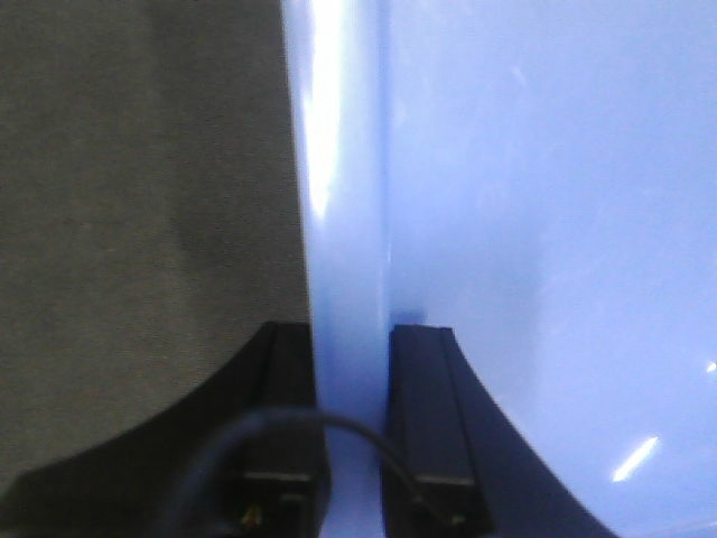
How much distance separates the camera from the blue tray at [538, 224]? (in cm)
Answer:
14.0
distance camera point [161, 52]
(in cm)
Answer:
28.5
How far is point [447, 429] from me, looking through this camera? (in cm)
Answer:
7.9
